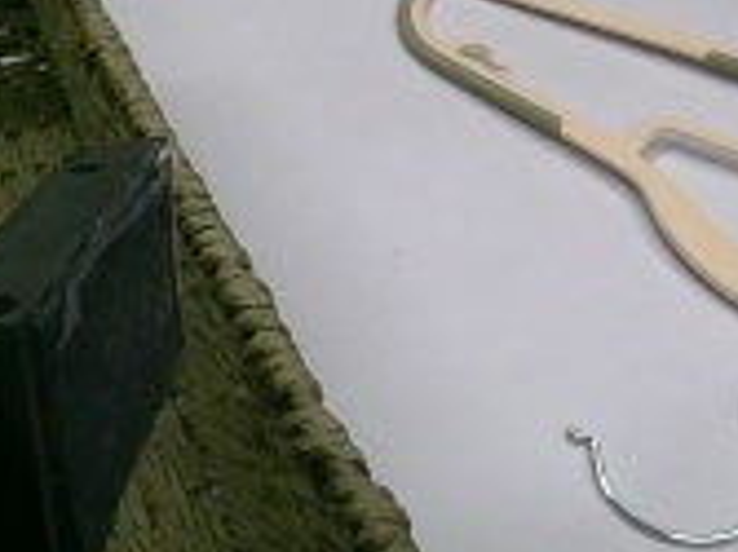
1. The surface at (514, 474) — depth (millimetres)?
256
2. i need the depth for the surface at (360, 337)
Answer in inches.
11.4
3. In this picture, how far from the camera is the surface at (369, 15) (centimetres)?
42.0
